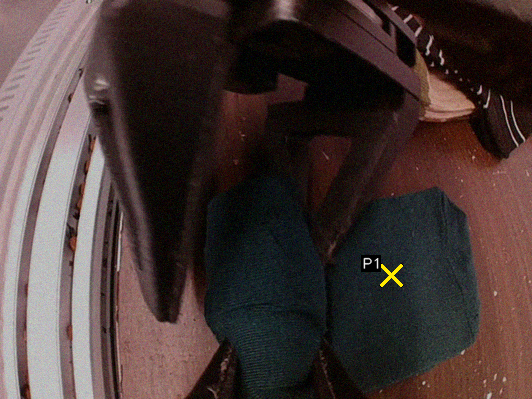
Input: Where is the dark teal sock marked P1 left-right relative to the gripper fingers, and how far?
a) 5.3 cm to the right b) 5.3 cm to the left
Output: a
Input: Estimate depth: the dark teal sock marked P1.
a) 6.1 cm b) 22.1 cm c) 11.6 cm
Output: c
